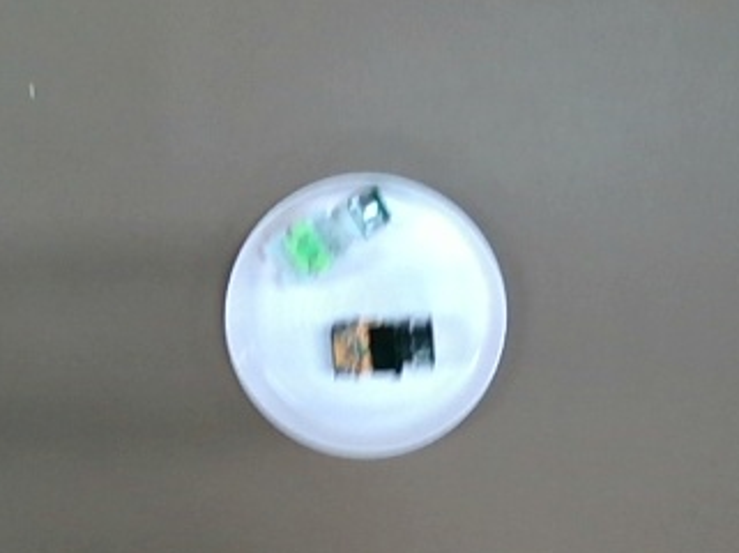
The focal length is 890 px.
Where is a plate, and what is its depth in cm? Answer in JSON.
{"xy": [427, 266], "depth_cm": 59.5}
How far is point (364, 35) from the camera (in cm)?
56.6
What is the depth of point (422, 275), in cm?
59.6
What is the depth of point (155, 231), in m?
0.585
